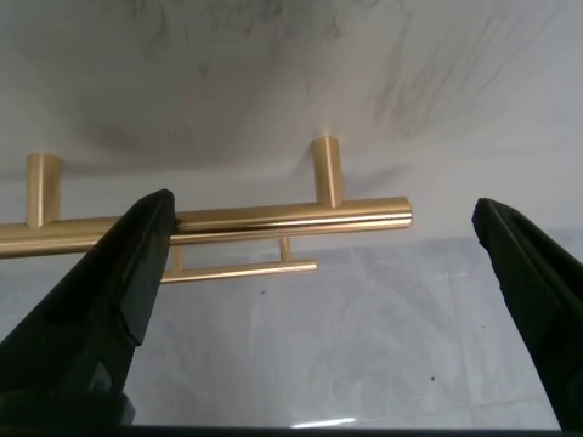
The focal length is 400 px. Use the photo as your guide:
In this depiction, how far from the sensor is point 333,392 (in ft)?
1.67

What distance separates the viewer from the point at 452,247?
533mm

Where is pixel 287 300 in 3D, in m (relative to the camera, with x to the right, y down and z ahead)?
(-0.006, 0.107, 0.516)

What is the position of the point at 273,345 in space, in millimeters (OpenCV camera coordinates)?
(-23, 162, 507)

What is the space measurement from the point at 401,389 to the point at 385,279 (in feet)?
0.47

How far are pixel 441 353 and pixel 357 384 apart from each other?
0.382 feet

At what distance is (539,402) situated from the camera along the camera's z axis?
0.52 metres

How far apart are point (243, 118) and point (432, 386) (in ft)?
1.57

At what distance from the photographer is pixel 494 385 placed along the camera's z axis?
517mm

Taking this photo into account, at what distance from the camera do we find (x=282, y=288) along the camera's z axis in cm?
51.9

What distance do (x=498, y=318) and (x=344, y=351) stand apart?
0.21 meters

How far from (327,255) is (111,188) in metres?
0.34

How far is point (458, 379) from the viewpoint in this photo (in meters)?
0.51

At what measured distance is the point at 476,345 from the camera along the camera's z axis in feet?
1.68

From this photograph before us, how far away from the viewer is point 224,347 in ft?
1.65

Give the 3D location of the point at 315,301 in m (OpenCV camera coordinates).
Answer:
(0.031, 0.109, 0.517)

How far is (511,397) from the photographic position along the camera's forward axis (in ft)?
1.70
